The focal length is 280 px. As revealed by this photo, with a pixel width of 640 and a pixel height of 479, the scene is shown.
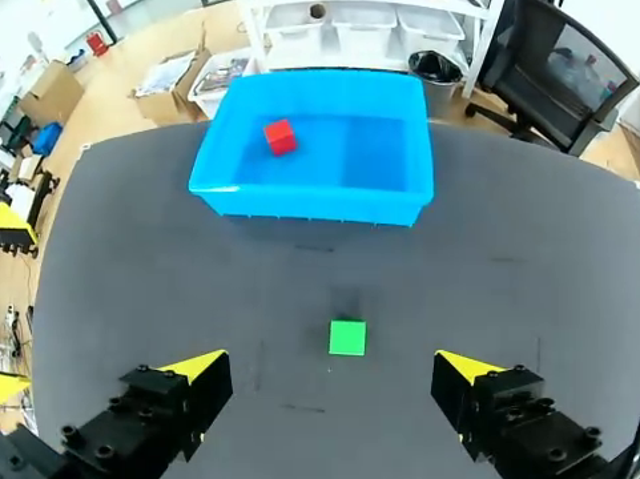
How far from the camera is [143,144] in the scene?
0.378m

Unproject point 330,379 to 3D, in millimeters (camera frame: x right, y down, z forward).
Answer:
(8, 131, 240)

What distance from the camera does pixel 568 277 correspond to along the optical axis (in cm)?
23.7

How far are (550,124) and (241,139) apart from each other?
1.019m

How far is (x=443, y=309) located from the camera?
9.81 inches

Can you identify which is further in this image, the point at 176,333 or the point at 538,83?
the point at 538,83

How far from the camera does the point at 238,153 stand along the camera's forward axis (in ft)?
1.093

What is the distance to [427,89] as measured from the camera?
105.1 cm

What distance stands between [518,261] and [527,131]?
119.4 cm

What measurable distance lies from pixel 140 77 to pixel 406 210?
240.7 cm

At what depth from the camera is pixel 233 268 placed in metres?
0.288

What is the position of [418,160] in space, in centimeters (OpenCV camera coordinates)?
(8.7, -7.2, 23.5)

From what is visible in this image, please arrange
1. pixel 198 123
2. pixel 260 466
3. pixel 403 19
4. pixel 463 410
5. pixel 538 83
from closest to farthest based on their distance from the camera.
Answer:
pixel 463 410 < pixel 260 466 < pixel 198 123 < pixel 538 83 < pixel 403 19

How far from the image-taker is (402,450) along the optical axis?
0.206m

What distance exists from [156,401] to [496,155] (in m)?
0.398

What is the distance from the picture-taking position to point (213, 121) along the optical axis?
0.278m

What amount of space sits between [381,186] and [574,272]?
267 millimetres

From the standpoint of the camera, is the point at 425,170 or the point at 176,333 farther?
the point at 176,333

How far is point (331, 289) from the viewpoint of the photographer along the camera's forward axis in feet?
0.883

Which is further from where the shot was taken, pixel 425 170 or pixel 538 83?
pixel 538 83

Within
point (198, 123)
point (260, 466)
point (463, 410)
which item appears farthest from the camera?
point (198, 123)

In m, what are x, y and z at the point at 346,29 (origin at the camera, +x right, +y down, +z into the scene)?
(0.099, -0.984, 1.043)

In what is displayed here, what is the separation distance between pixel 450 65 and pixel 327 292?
1294 millimetres
